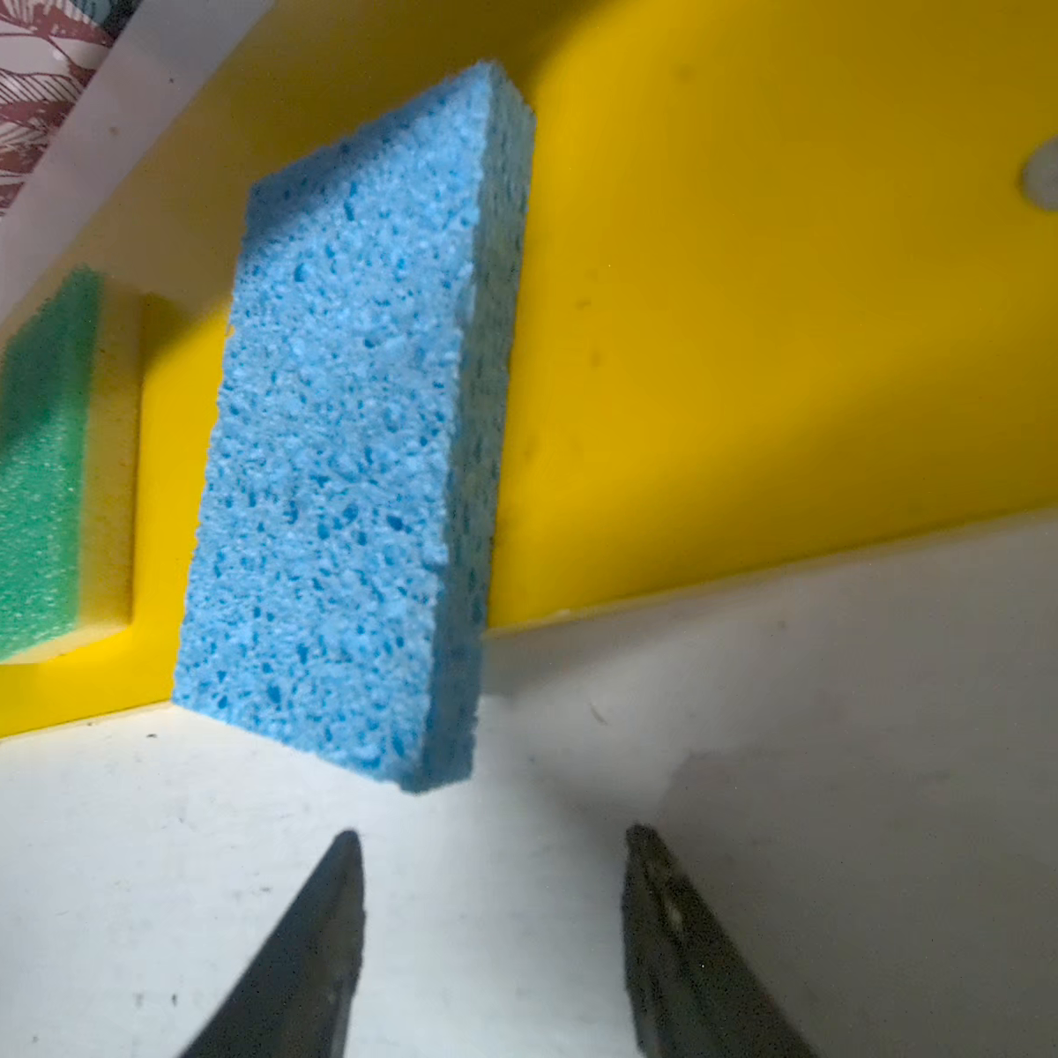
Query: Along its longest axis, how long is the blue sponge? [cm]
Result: 11.8cm
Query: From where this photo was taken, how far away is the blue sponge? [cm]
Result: 11.0cm
